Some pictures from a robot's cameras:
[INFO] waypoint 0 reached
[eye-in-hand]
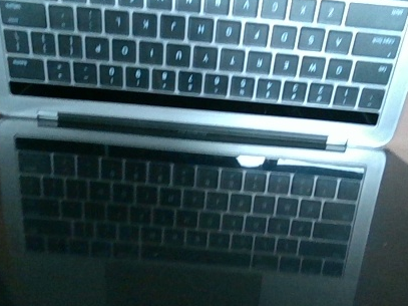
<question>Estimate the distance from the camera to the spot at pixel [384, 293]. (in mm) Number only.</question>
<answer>148</answer>
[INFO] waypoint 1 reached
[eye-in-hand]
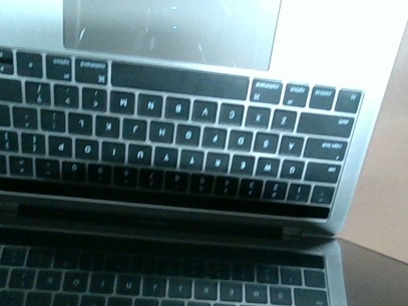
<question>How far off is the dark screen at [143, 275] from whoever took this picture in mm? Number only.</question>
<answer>192</answer>
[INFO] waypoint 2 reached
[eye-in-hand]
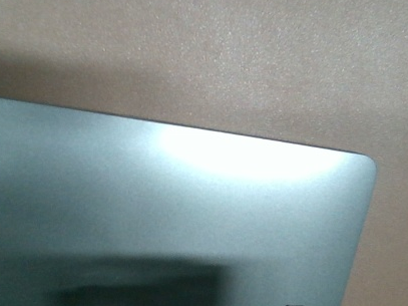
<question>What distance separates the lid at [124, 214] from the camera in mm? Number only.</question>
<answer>164</answer>
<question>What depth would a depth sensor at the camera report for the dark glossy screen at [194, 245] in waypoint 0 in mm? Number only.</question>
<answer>169</answer>
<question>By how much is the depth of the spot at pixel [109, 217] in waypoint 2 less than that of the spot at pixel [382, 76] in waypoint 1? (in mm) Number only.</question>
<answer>106</answer>
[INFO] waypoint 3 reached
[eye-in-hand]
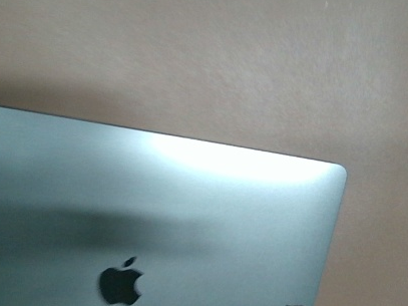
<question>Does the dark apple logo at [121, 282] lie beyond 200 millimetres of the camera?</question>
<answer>Yes</answer>
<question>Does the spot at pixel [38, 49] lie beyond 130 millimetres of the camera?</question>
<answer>Yes</answer>
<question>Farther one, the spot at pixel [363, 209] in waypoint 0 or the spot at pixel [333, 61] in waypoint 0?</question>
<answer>spot at pixel [333, 61] in waypoint 0</answer>
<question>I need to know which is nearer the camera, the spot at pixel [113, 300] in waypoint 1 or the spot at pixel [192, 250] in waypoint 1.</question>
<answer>spot at pixel [113, 300] in waypoint 1</answer>
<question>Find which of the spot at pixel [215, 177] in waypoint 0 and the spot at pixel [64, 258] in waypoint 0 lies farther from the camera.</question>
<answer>spot at pixel [215, 177] in waypoint 0</answer>
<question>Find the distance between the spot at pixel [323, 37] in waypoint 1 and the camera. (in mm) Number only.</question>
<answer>256</answer>
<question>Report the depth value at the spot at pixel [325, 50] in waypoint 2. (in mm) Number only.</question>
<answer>178</answer>
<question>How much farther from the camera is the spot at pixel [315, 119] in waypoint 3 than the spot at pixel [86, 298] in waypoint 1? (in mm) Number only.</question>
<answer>122</answer>
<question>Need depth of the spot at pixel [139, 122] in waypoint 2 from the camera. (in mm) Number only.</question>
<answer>158</answer>
